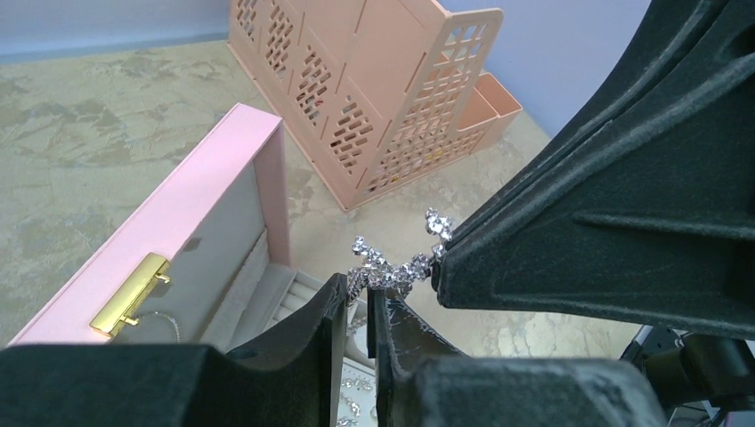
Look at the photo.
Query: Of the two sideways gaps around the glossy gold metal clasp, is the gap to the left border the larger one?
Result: No.
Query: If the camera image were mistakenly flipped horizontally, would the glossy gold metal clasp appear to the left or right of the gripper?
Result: Right.
